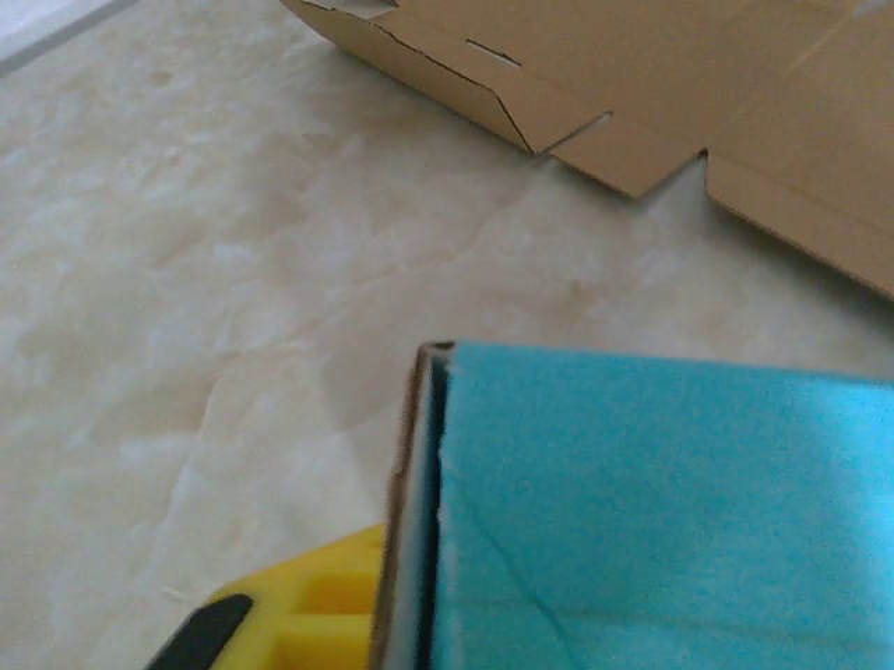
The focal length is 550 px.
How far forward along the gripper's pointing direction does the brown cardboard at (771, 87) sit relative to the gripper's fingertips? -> about 0.222 meters
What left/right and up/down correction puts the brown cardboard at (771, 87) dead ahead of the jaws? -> right by 0.159 meters and up by 0.066 meters
